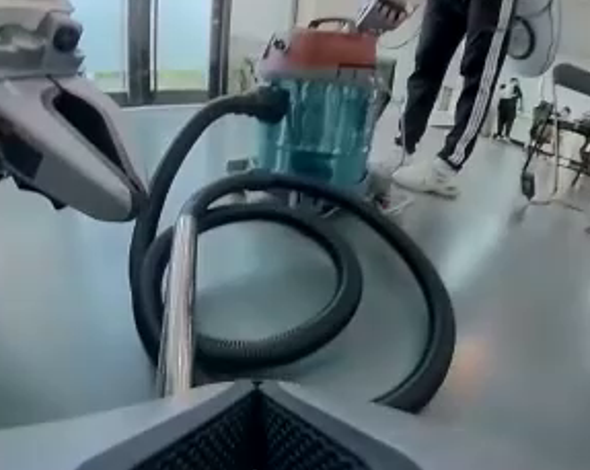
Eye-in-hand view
1. what's the real distance the spot at 243,245 to the spot at 477,294
18.8 in
2. What's the length of the vector from the spot at 352,259 to the spot at 40,87?
17.0 in
3. Estimate how far from the lens the spot at 95,74 is.
80.0 in
